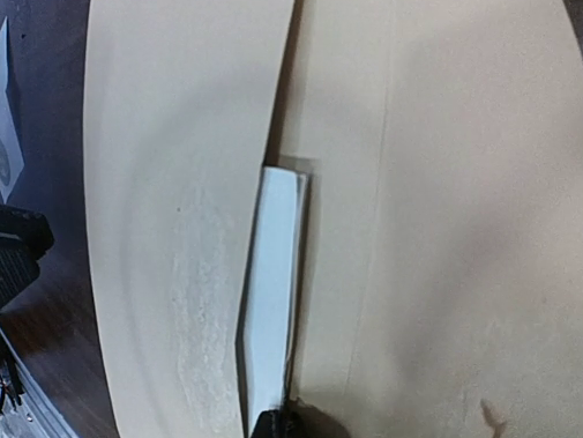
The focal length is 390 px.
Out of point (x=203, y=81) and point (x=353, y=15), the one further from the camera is point (x=203, y=81).
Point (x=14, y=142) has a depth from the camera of 18.7 centimeters.
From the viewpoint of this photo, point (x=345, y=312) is 7.7 centimeters away.
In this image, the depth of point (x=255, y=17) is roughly 7.7 centimeters.
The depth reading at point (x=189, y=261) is 10.1 centimeters.
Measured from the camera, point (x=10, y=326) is 28.0 centimeters away.
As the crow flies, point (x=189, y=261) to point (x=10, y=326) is 30.0 centimeters.
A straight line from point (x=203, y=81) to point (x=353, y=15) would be 4.0 centimeters long.
